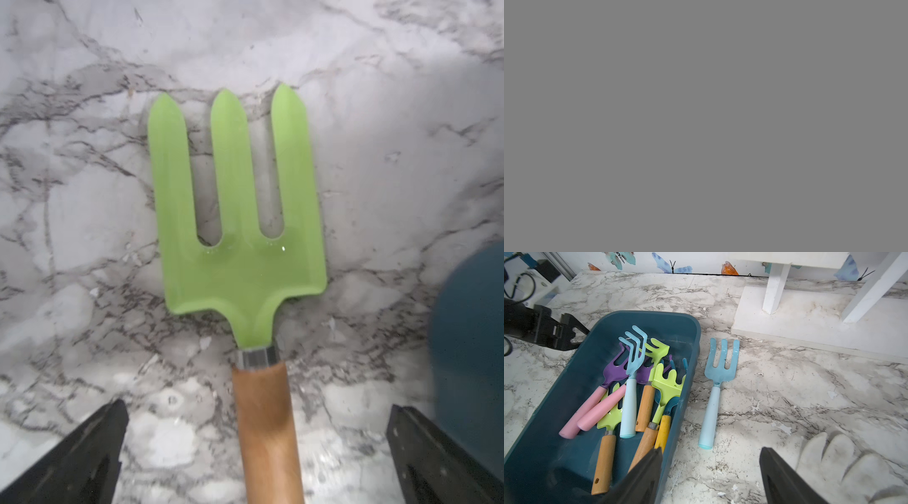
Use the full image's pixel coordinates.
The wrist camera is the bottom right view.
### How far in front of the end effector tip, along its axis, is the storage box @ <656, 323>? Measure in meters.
The storage box @ <656, 323> is 0.270 meters ahead.

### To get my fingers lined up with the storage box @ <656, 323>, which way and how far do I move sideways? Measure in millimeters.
Looks like 115 millimeters to the left.

